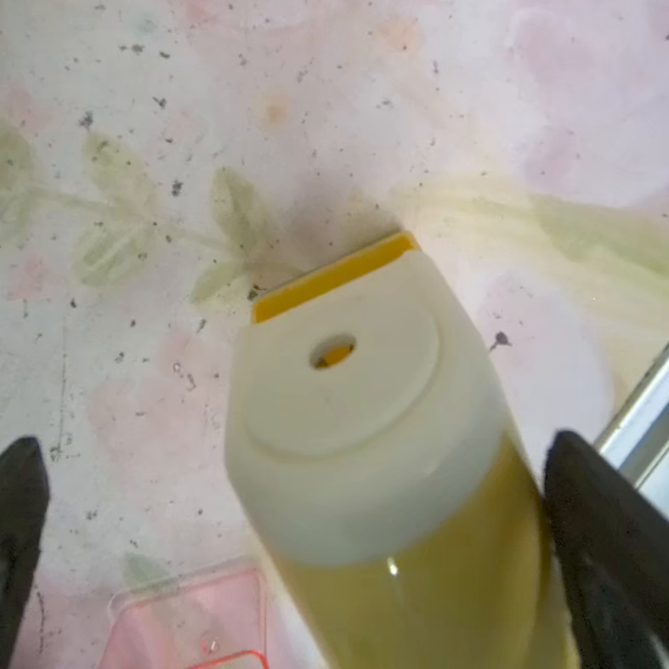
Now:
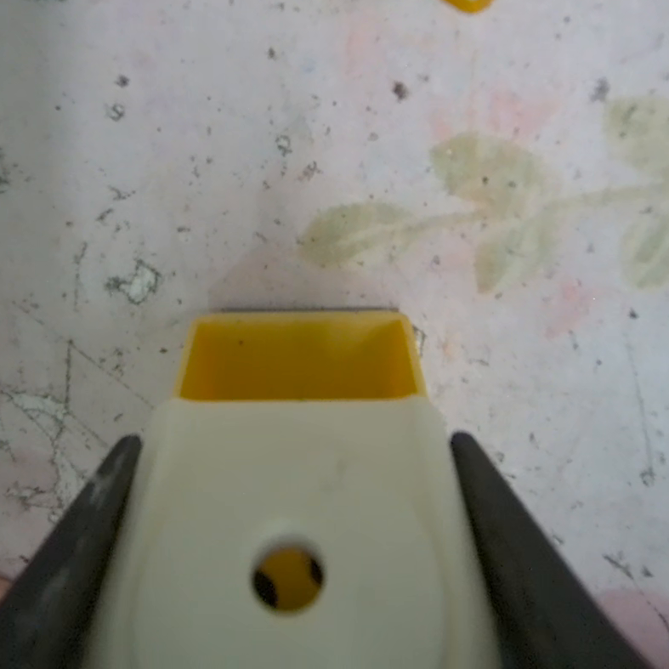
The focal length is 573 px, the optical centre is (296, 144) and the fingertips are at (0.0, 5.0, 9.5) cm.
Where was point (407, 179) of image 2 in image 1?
out of view
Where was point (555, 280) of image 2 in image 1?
[23, 253]
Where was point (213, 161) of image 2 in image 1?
out of view
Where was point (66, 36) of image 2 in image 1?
out of view
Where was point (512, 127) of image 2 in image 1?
[20, 119]
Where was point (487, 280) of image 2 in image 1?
out of view
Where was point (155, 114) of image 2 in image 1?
out of view
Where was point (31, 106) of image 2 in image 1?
out of view
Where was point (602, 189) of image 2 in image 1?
[72, 193]
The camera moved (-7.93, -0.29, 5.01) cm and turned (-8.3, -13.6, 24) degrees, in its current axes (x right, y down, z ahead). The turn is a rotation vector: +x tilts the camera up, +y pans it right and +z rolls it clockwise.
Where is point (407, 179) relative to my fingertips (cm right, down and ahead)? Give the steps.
In image 1: out of view, so can't triangulate
Depth by eye ≈ 11.8 cm
Right of the camera = (x - centre x) × depth / focal length = (407 - 296) × 11.8 / 573 = 2.3 cm
Down from the camera = (y - centre y) × depth / focal length = (179 - 144) × 11.8 / 573 = 0.7 cm
From the fingertips = (right, down, depth) - fingertips = (2.3, 0.7, 11.8) - (0.0, 5.0, 9.5) = (2.3, -4.3, 2.3) cm
Would the fingertips close on that exact spot? no
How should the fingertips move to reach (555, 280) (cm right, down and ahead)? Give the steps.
In image 1: (23, 253)
Lens distortion: small
Corrected for the turn = (23, 253) rotated by (8.3, 13.6, -24) degrees = (221, 231)
Parallax in x = 221 - 555 = -334 px
Pixels from centre = 221 - 296 = -75 px
Depth = (focal length × move right - pixels from centre × move ahead) / parallax = (573 × (-7.93) - (-75) × 5.01) / (-334) = (-4543.89 - (-375.75)) / (-334) = -4168.14 / (-334) = 12.5 cm
Right of the camera ≈ 5.7 cm
Down from the camera ≈ 2.8 cm
From the fingertips = (right, down, depth) - fingertips = (5.7, 2.8, 12.5) - (0.0, 5.0, 9.5) = (5.7, -2.2, 3.0) cm
Would the fingertips close on that exact spot? no
